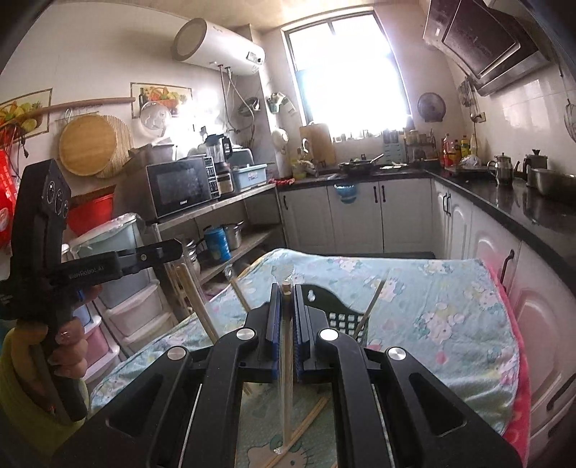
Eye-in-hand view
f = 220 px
**How far off is pixel x=230, y=113 from pixel x=274, y=234?
A: 8.4 feet
B: 4.1 feet**
B

**Estimate the camera's range to pixel x=344, y=159.
A: 4.6 feet
B: 6.8 feet**
B

**which one is more distant pixel x=369, y=183 or pixel x=345, y=267
A: pixel x=345, y=267
B: pixel x=369, y=183**
B

